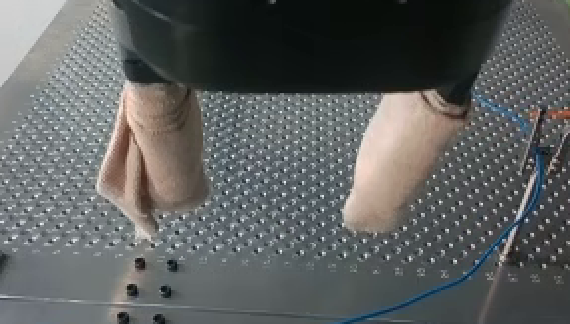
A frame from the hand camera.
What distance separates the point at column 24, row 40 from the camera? Its depth is about 65.1 inches.
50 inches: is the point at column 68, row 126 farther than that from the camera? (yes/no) no
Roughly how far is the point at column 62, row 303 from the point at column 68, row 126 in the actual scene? 10.6 inches or so.
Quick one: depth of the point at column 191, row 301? Depth: 20.7 inches.
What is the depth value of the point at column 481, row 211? Around 24.5 inches.
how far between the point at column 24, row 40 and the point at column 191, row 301 The distance is about 54.4 inches.
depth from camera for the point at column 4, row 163 Estimated at 26.0 inches.
